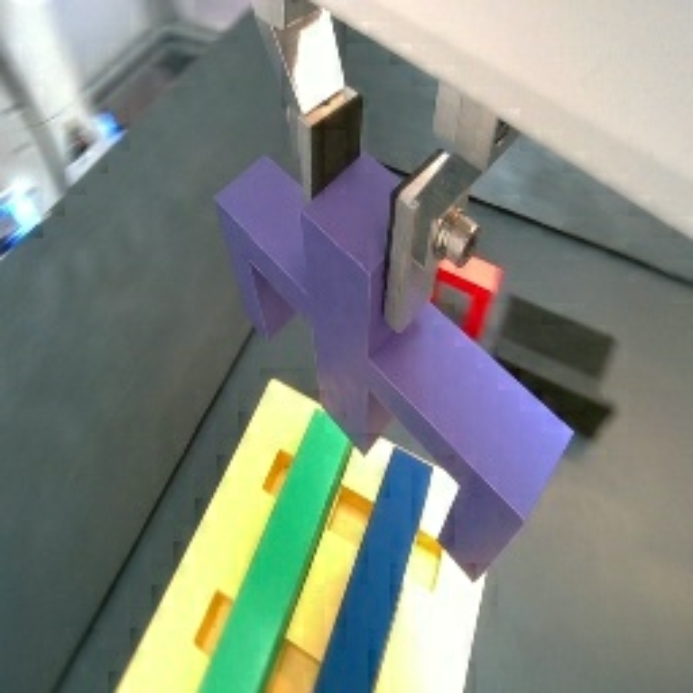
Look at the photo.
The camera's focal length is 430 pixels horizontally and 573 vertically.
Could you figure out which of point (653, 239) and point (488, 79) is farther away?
point (653, 239)
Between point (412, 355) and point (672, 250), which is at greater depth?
point (672, 250)
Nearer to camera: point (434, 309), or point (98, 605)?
point (434, 309)
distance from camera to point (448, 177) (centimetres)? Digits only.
11.1
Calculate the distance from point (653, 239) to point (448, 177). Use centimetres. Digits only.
58.5
